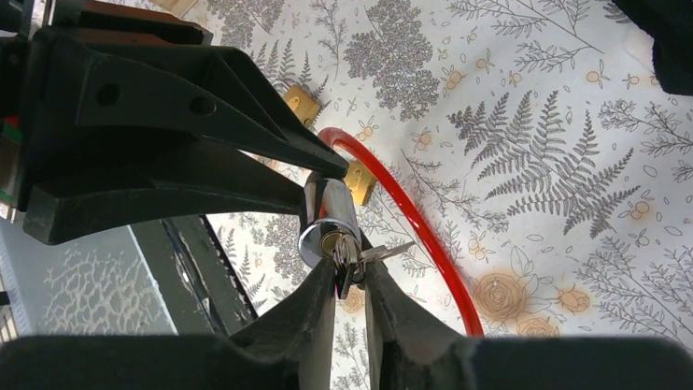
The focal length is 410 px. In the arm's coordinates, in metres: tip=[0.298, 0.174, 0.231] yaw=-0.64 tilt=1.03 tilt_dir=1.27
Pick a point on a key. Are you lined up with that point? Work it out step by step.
Key: pixel (350, 255)
Spot straight below the gripper: (480, 254)
Gap right in the image ≈ 0.004 m
Gap up in the image ≈ 0.004 m
Image right, in the arm's axes = (cos(yaw), sin(yaw)) = (cos(-0.64), sin(-0.64)) = (0.802, -0.597)
Image up, in the arm's axes = (-sin(yaw), cos(yaw)) = (0.597, 0.802)
Move = gap right × image right + gap up × image up = 0.004 × (0.802, -0.597) + 0.004 × (0.597, 0.802) = (0.006, 0.001) m
Target = tip + move = (0.298, 0.174) + (0.006, 0.001) = (0.304, 0.175) m
Distance to move = √(0.006² + 0.001²) = 0.006 m
Lined up (within 0.02 m)? 0.006 < 0.02, so yes
